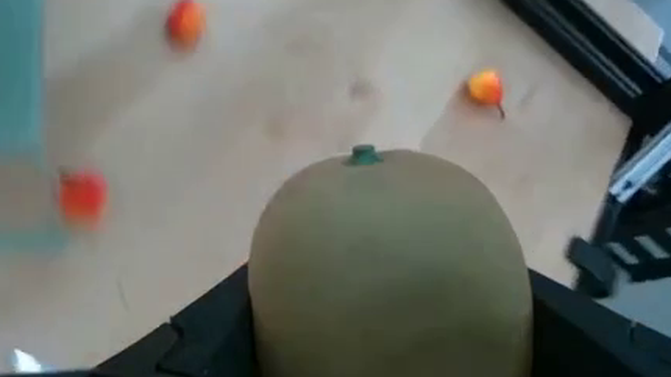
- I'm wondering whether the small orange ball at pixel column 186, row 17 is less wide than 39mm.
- yes
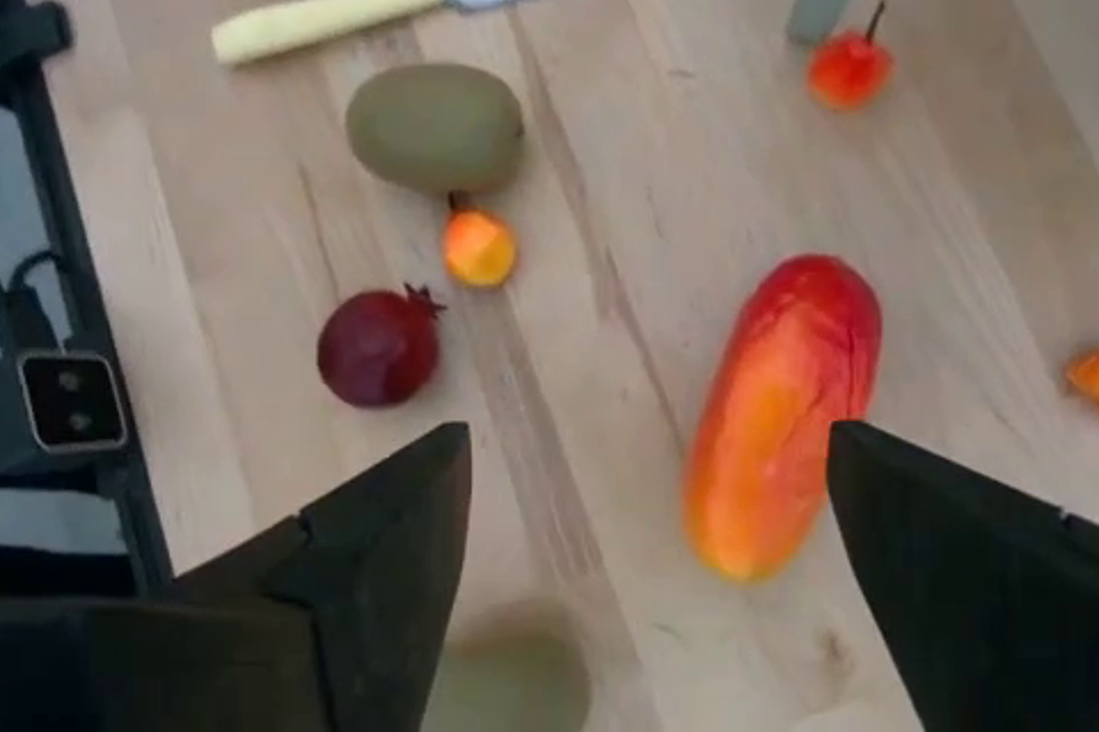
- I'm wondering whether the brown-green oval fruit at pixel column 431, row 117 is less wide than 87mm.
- yes
